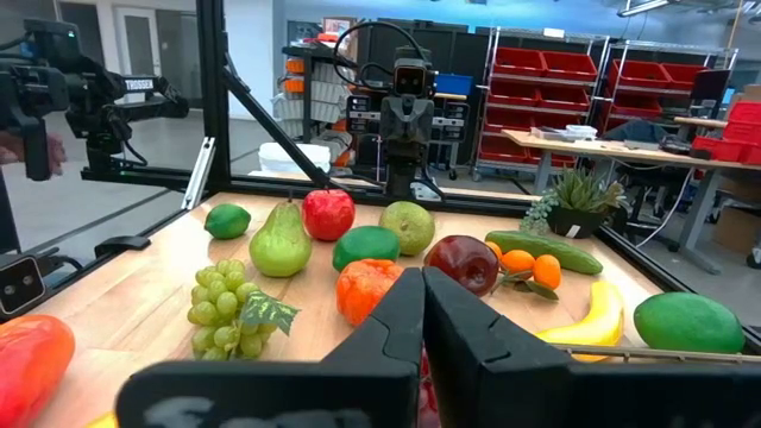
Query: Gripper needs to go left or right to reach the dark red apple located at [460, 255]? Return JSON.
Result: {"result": "right"}
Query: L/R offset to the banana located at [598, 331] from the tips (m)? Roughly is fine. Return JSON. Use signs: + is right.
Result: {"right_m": 0.19}
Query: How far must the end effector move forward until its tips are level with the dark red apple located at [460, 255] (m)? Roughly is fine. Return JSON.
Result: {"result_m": 0.29}
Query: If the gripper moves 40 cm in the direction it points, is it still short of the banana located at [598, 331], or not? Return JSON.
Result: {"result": false}
